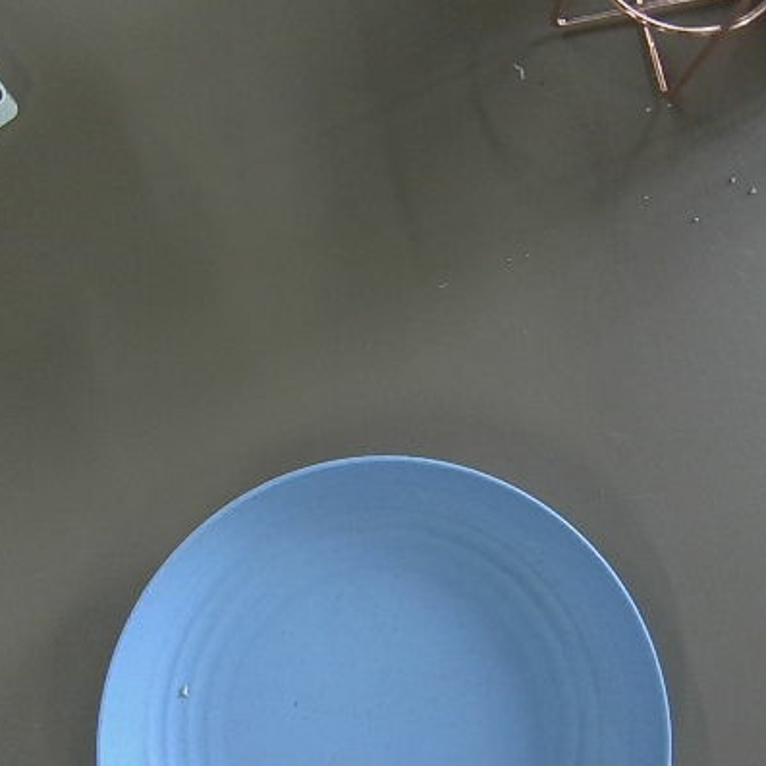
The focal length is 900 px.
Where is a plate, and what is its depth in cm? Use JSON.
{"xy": [386, 680], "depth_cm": 37.8}
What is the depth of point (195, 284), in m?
0.40
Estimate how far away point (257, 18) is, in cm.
40.7
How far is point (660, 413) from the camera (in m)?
0.40
